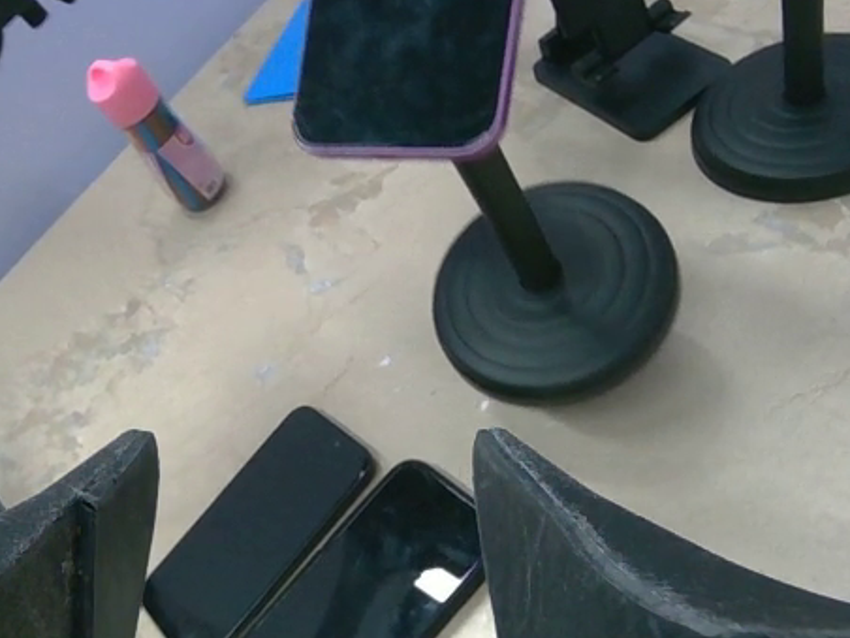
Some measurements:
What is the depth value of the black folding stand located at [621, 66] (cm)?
It's roughly 51.3 centimeters from the lens.
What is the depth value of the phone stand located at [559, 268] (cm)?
It's roughly 36.0 centimeters from the lens.
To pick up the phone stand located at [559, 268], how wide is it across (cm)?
Something like 10.9 centimeters.
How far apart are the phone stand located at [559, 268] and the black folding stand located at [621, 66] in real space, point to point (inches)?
About 8.9 inches apart.
